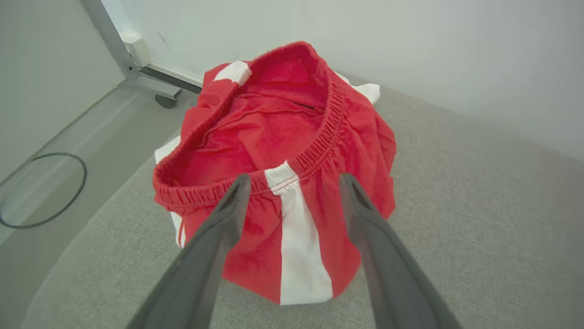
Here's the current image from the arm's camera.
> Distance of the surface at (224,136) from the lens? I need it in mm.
Roughly 191 millimeters.
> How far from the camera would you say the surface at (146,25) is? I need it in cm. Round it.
Roughly 66 centimeters.
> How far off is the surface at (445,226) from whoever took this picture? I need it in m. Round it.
Roughly 0.22 meters.
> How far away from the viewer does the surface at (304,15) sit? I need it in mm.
Roughly 458 millimeters.
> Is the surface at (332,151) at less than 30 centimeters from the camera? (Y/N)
Y.
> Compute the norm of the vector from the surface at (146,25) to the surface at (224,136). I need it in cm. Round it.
Roughly 74 centimeters.
